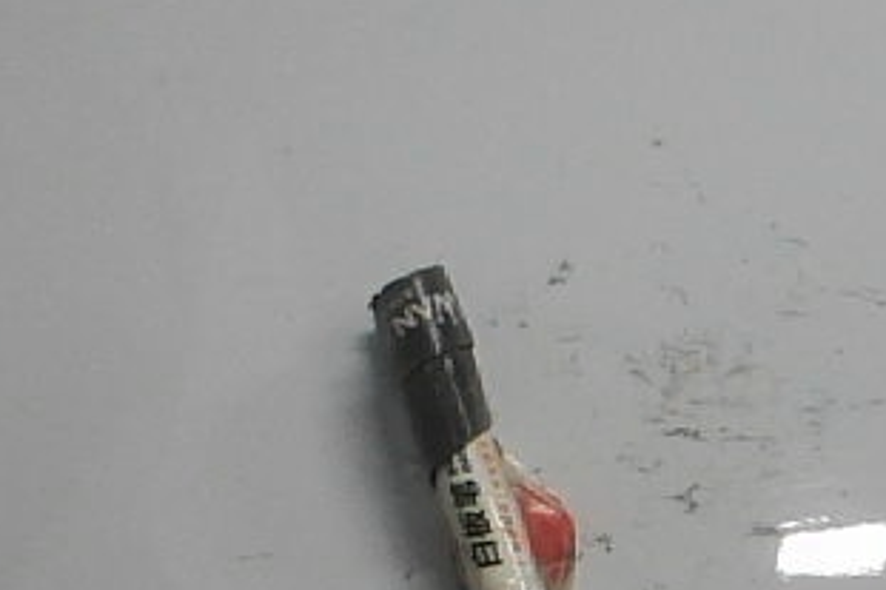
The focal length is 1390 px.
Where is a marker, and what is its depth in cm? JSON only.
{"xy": [420, 314], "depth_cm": 31.9}
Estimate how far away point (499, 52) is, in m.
0.354
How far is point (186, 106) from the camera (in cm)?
35.3
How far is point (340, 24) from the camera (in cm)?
35.5
